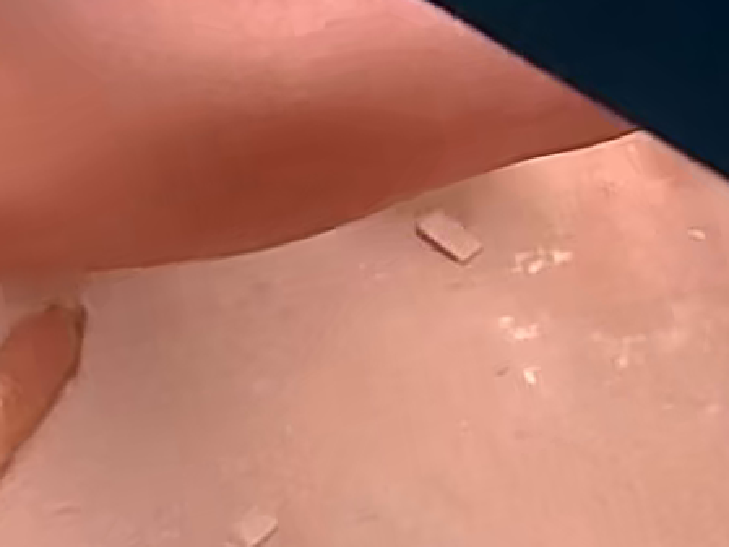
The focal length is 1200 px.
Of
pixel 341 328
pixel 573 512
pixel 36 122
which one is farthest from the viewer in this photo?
pixel 341 328

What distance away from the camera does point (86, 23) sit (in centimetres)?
32.8

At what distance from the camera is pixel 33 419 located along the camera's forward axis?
106.6cm

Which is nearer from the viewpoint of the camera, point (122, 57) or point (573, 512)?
point (122, 57)

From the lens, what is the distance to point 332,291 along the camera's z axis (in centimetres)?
114.8

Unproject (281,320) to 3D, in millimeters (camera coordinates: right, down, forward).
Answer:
(-75, 43, 1120)

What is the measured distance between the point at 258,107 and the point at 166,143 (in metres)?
0.026

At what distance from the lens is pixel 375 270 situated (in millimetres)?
1169

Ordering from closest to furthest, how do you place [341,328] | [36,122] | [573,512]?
[36,122], [573,512], [341,328]

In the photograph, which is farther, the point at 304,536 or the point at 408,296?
the point at 408,296

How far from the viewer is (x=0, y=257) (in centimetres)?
34.2

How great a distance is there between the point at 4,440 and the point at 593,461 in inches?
18.88

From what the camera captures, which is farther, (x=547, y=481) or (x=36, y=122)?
(x=547, y=481)

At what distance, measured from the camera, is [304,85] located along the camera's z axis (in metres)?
0.335

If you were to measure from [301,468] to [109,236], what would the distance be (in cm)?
70.2

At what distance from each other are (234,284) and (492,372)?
259 millimetres

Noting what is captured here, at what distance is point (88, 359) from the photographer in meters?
1.098

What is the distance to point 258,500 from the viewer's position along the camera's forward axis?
3.304 ft

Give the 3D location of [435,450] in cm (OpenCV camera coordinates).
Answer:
(6.1, 14.9, 101.9)

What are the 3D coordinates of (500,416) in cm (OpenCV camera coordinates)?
(11.8, 12.4, 103.9)

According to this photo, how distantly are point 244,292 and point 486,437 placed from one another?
0.899 feet

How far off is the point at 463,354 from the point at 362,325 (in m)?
0.098

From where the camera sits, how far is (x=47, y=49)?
1.060 feet
